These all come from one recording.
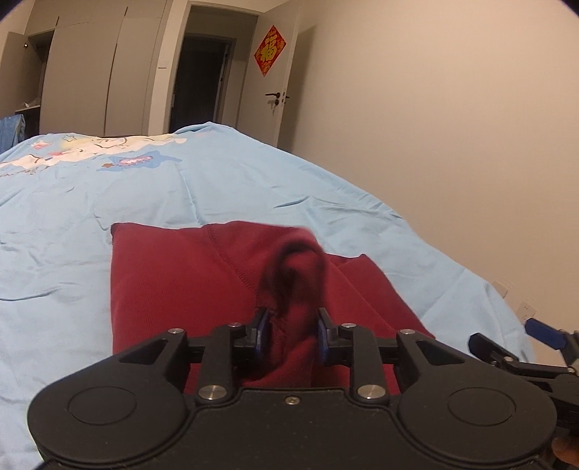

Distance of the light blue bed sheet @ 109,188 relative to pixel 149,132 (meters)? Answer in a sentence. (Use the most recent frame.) Taking depth into account, pixel 149,132 and the light blue bed sheet @ 109,188 are 2.46 m apart.
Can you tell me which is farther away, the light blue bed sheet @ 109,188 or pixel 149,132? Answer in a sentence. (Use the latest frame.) For the light blue bed sheet @ 109,188 versus pixel 149,132, the deeper object is pixel 149,132.
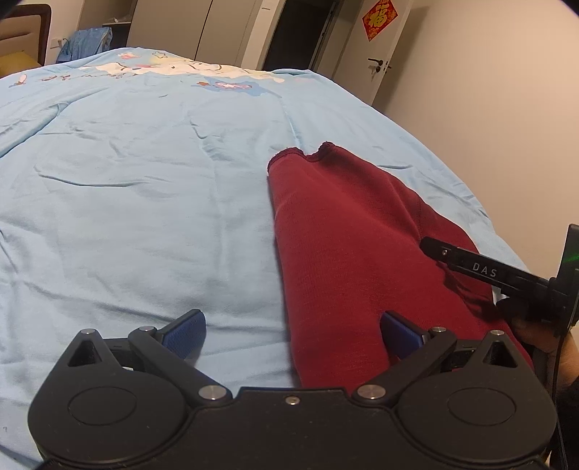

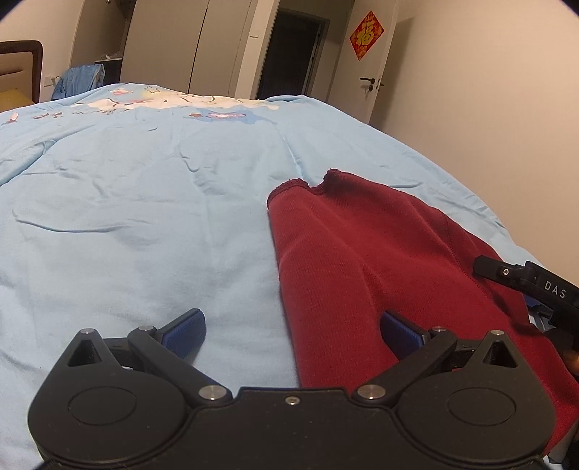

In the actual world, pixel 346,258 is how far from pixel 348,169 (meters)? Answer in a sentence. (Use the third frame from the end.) Measured in 3D, the distance from pixel 346,258 to pixel 348,169 is 1.83 m.
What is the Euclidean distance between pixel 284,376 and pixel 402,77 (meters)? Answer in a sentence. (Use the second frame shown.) Measured point to point, pixel 284,376 and pixel 402,77 are 2.80 m apart.
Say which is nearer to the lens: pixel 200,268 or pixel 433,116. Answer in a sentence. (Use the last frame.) Comparing pixel 200,268 and pixel 433,116, the smaller distance from the camera belongs to pixel 200,268.
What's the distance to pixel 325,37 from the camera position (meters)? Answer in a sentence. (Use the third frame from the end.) The camera is separated from pixel 325,37 by 1.99 m.
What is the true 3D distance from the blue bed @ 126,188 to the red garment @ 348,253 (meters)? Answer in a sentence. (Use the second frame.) The estimated distance from the red garment @ 348,253 to the blue bed @ 126,188 is 0.20 m.
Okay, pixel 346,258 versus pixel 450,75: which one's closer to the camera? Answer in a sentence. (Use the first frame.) In the depth comparison of pixel 346,258 and pixel 450,75, the closer one is pixel 346,258.
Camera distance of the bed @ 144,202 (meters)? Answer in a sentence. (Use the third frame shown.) From where the picture was taken, the bed @ 144,202 is about 0.22 m away.
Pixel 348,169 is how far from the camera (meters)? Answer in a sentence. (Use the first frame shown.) Pixel 348,169 lies at roughly 2.04 m from the camera.
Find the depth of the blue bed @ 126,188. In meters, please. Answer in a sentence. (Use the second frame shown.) The distance from the camera to the blue bed @ 126,188 is 0.21 m.
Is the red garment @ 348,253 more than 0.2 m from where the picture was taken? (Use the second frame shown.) No.
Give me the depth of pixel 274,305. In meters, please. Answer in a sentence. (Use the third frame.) Pixel 274,305 is at a depth of 0.16 m.
